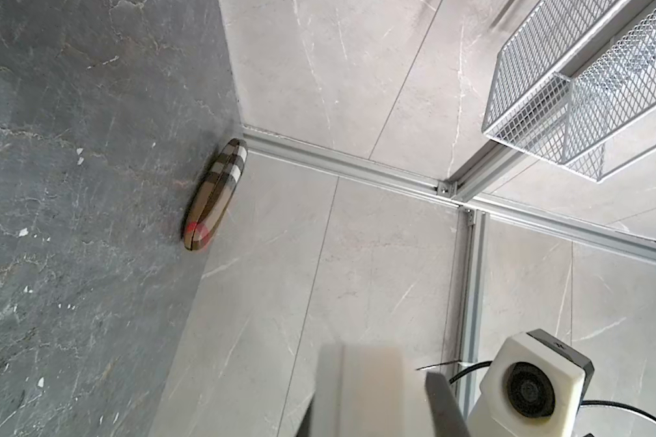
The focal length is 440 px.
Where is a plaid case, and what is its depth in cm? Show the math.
Position in the image: (213, 196)
Edge pixels: (190, 250), (238, 138)
Size in pixels = √((238 − 190)² + (250 − 138)²) = 122 px
Actual size ≈ 15.1 cm
Depth = focal length × actual size ÷ size in pixels = 440 × 15.1 ÷ 122 = 54.5 cm
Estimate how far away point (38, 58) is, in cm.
21.7
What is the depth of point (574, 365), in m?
0.182
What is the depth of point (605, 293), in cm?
89.5
